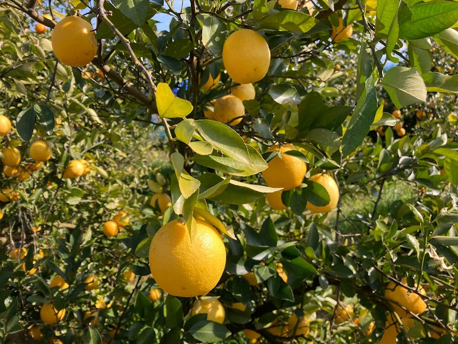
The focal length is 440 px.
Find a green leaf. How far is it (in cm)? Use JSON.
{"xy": [289, 21], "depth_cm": 55.9}
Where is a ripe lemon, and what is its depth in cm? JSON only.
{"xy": [187, 259], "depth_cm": 46.0}
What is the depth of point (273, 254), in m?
0.77
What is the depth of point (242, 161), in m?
0.42
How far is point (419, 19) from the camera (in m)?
0.43
